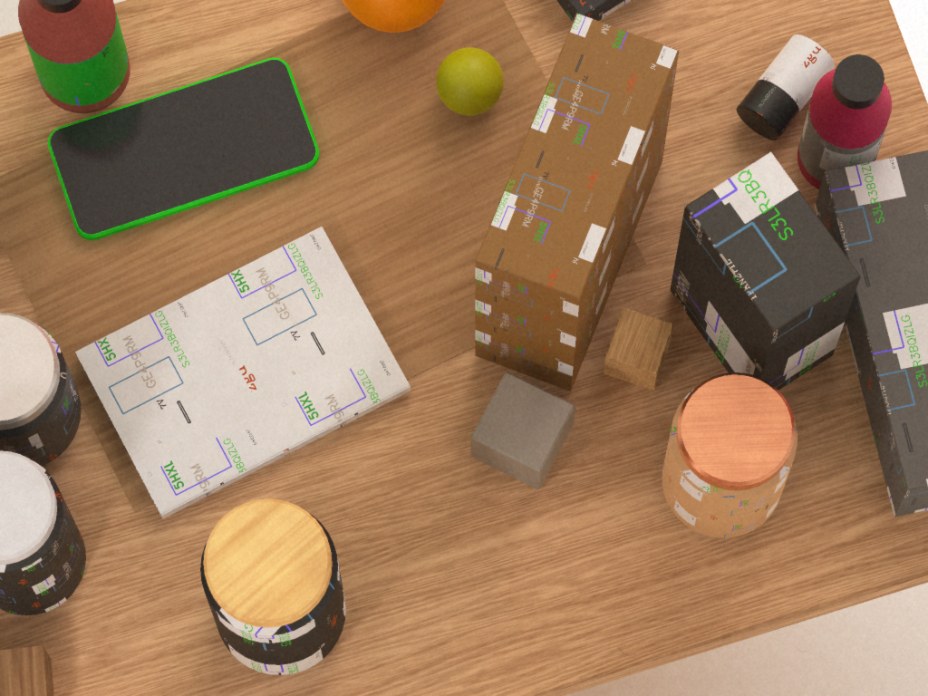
Prompt: Say the depth of the phone @ (183, 149). Round it.
Response: roughly 2.2 meters

Prompt: The block @ (638, 348) and the phone @ (183, 149): distance? Round it.
Response: roughly 0.3 meters

Prompt: Not the pixel distance, the real one: how far is the spot at pixel (691, 522) from the box @ (762, 275)? Round it.
Response: roughly 0.2 meters

